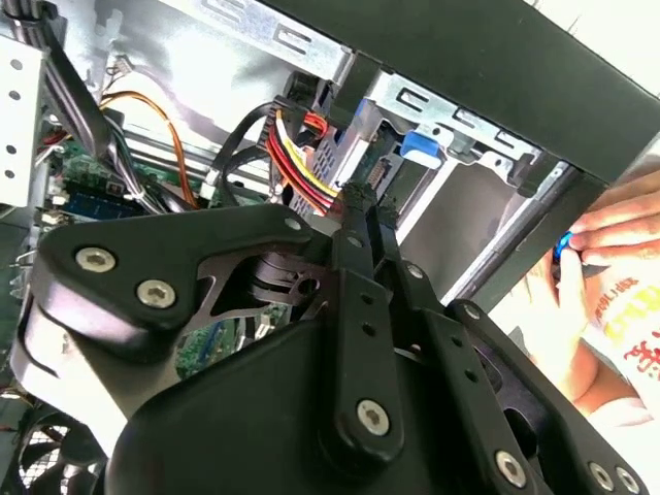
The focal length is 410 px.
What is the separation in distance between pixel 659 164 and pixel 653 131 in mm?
307

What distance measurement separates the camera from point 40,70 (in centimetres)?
12.8

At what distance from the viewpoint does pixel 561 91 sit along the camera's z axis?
0.488 feet

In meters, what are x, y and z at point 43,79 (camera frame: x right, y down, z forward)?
(-0.093, -0.054, 0.132)

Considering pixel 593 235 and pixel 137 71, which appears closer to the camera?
pixel 137 71

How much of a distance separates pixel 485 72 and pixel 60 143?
27.7 centimetres

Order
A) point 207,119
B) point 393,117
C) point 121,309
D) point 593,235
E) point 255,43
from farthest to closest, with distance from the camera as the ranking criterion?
1. point 593,235
2. point 207,119
3. point 393,117
4. point 255,43
5. point 121,309

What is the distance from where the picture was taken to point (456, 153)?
0.179m

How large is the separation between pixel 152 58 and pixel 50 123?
3.04 inches

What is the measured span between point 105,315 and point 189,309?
0.52 inches

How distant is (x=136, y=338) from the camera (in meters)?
0.065

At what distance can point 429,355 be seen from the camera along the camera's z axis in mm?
92

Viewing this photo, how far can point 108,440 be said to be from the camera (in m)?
0.063

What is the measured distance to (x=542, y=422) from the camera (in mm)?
92

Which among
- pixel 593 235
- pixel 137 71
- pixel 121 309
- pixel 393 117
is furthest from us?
pixel 593 235

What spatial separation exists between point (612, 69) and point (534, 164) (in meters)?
0.042

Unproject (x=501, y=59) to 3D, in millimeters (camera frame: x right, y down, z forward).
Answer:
(59, -63, 138)

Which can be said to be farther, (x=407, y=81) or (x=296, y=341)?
(x=407, y=81)

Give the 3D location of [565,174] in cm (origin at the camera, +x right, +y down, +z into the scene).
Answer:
(10.4, -3.1, 17.7)

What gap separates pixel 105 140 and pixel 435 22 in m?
0.149

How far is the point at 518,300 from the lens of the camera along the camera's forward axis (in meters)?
0.455

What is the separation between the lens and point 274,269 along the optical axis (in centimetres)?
10.8

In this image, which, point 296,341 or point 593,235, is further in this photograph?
point 593,235
